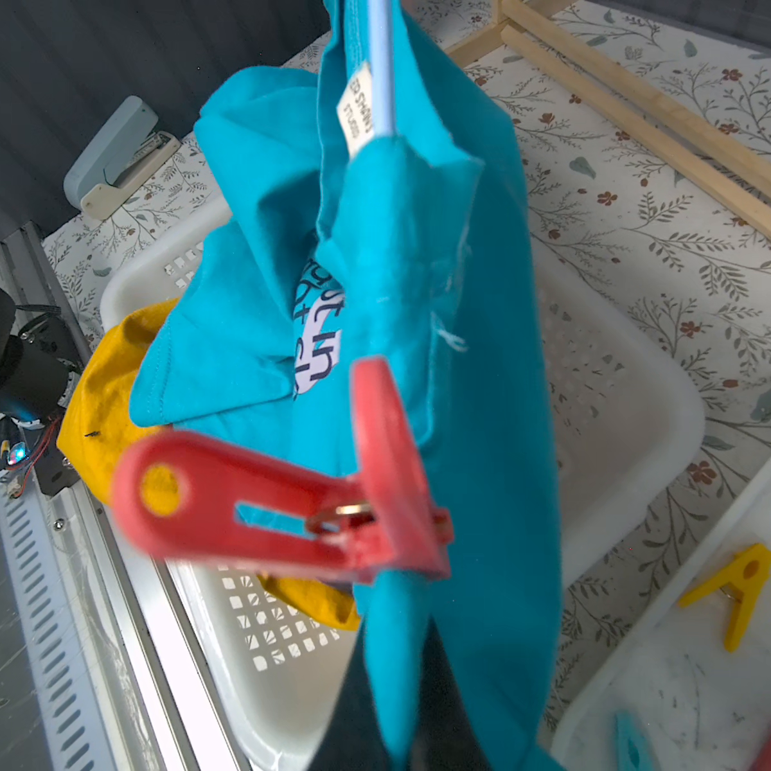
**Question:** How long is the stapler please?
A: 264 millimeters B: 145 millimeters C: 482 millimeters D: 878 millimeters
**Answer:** B

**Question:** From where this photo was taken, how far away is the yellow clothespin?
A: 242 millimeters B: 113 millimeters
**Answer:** A

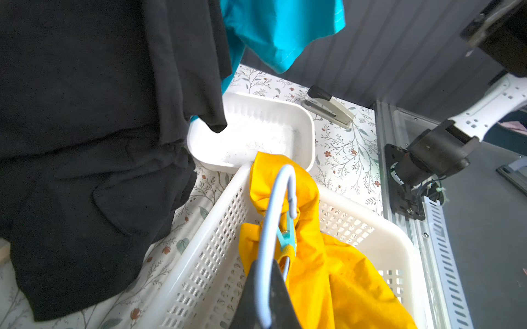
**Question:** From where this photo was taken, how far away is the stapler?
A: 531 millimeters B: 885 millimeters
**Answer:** A

